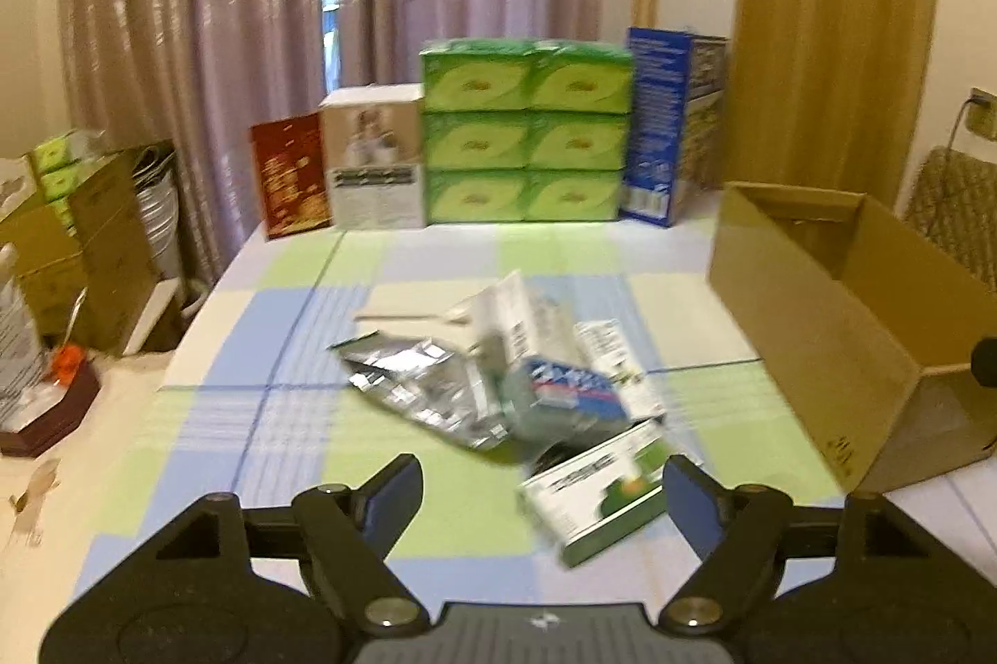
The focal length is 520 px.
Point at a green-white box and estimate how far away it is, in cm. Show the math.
Position in the image: (475, 196)
Endpoints: (427, 196), (526, 195)
Span in pixels = √((526 - 427)² + (196 - 195)²) = 99 px
True span ≈ 13.3 cm
Distance from the camera = focal length · true span / span in pixels = 520 · 13.3 / 99 = 69.9 cm
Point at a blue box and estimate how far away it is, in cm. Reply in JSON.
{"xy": [679, 68], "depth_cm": 58.3}
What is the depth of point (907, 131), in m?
0.850
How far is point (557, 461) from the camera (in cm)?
35.2
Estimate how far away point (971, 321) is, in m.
0.392
